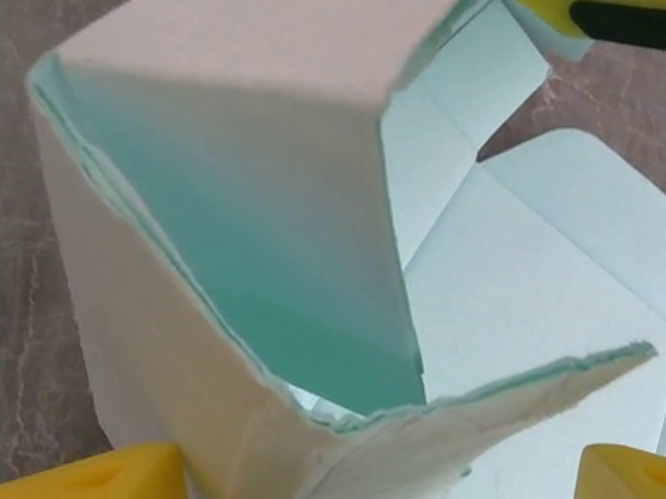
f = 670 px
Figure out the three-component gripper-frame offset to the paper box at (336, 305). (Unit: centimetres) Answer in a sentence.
Getting the fingertips onto the paper box at (336, 305) requires moving 0.4 centimetres left, 3.7 centimetres up and 1.5 centimetres back.
